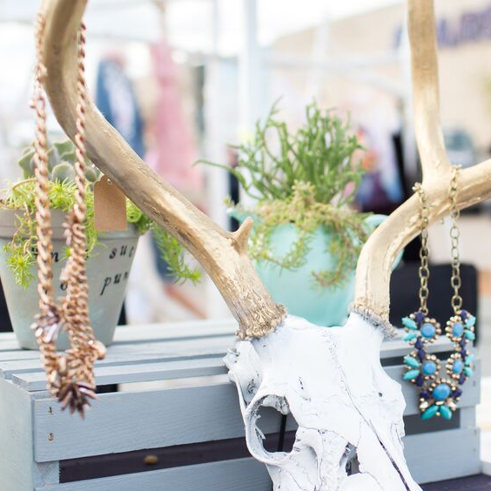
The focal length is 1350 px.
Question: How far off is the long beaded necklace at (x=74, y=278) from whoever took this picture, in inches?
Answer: Close to 41.9 in.

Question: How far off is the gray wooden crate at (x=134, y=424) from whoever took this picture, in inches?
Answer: Close to 45.6 in.

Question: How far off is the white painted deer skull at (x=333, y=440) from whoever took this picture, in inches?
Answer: Close to 43.7 in.

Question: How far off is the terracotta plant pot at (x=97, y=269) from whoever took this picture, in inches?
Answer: Close to 50.1 in.

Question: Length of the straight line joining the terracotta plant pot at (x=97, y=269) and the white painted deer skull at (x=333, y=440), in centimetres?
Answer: My estimate is 31.5 cm.

